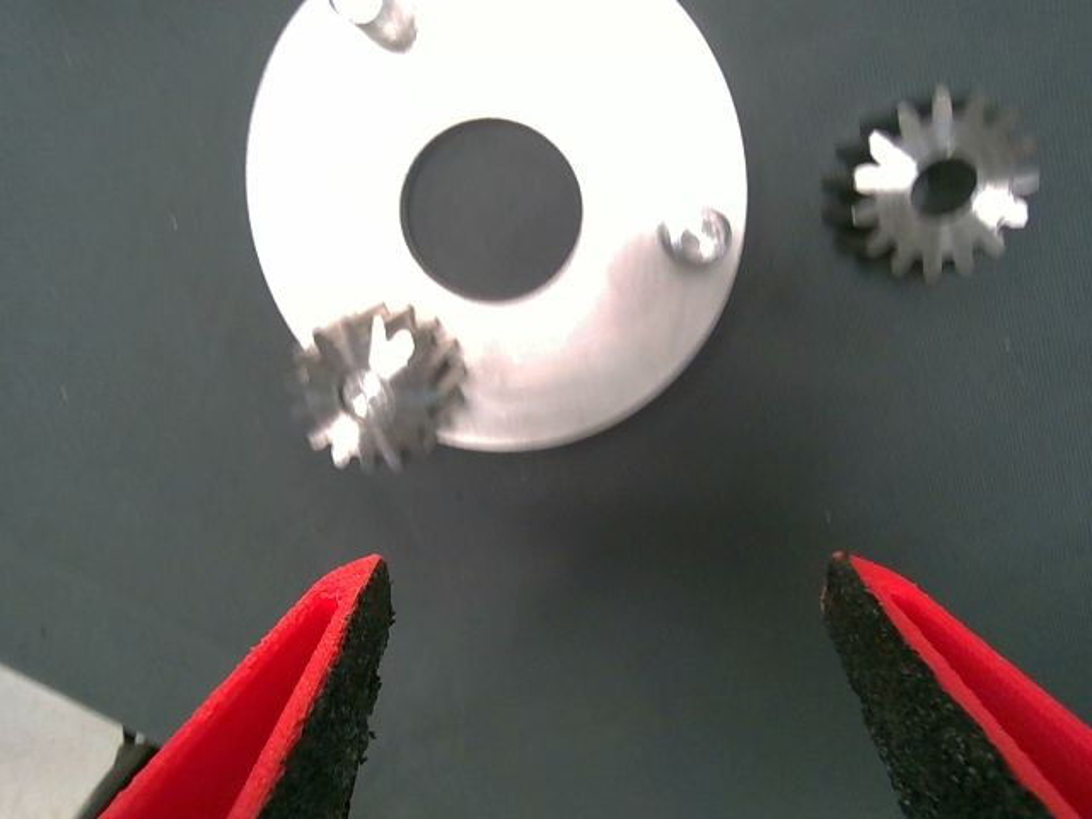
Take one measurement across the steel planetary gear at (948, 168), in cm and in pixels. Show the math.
Actual size ≈ 4.2 cm
Opposite edges: (921, 264), (969, 97)
Size in pixels = √((969 − 921)² + (264 − 97)²) = 174 px
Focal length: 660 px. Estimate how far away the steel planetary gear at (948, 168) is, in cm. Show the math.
Distance = focal length × actual size ÷ size in pixels = 660 × 4.2 ÷ 174 = 15.9 cm
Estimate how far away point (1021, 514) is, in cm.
19.9
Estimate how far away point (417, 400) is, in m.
0.164
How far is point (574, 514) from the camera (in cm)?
20.9
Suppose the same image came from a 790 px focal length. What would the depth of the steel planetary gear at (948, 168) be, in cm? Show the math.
Distance = focal length × actual size ÷ size in pixels = 790 × 4.2 ÷ 174 = 19.1 cm
